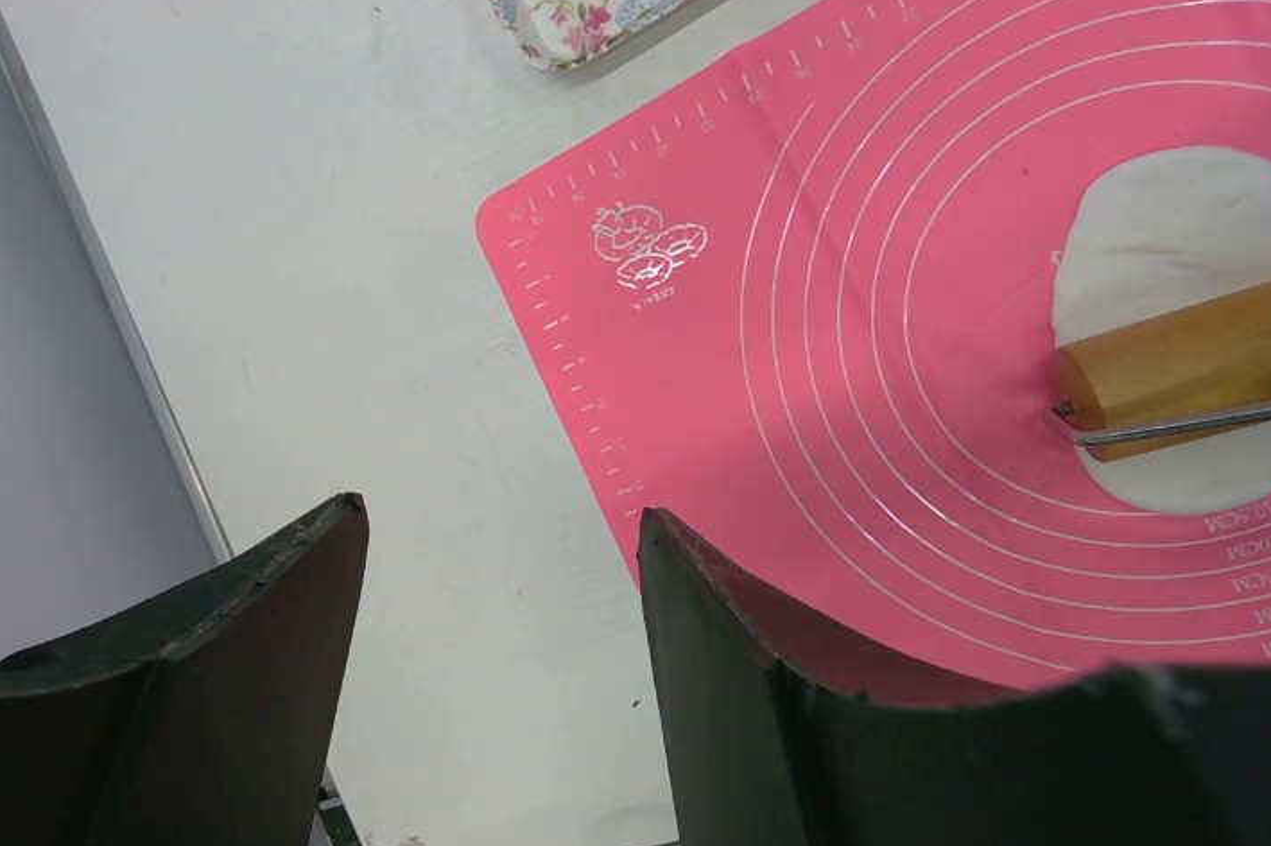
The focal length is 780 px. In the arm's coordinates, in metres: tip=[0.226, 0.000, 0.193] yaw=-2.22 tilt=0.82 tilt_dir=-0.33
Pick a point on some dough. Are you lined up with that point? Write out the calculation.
Dough: pixel (1175, 239)
Where the gripper would land if it went straight down: (659, 422)
Gap right in the image ~ 0.172 m
Gap up in the image ~ 0.069 m
Image right, in the arm's axes = (cos(yaw), sin(yaw)) = (cos(-2.22), sin(-2.22)) = (-0.605, -0.797)
Image up, in the arm's axes = (-sin(yaw), cos(yaw)) = (0.797, -0.605)
Move = gap right * image right + gap up * image up = 0.172 * (-0.605, -0.797) + 0.069 * (0.797, -0.605) = (-0.049, -0.179) m
Target = tip + move = (0.226, 0.000) + (-0.049, -0.179) = (0.177, -0.179) m
Length of the move = sqrt((-0.049)**2 + (-0.179)**2) = 0.186 m
Lined up (within 0.02 m)? 0.186 >= 0.02, so no
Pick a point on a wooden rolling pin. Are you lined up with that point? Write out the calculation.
Wooden rolling pin: pixel (1196, 361)
Where the gripper would land if it went straight down: (659, 422)
Gap right in the image ~ 0.170 m
Gap up in the image ~ 0.030 m
Image right, in the arm's axes = (cos(yaw), sin(yaw)) = (cos(-2.22), sin(-2.22)) = (-0.605, -0.797)
Image up, in the arm's axes = (-sin(yaw), cos(yaw)) = (0.797, -0.605)
Move = gap right * image right + gap up * image up = 0.170 * (-0.605, -0.797) + 0.030 * (0.797, -0.605) = (-0.079, -0.154) m
Target = tip + move = (0.226, 0.000) + (-0.079, -0.154) = (0.147, -0.154) m
Length of the move = sqrt((-0.079)**2 + (-0.154)**2) = 0.173 m
Lined up (within 0.02 m)? 0.173 >= 0.02, so no
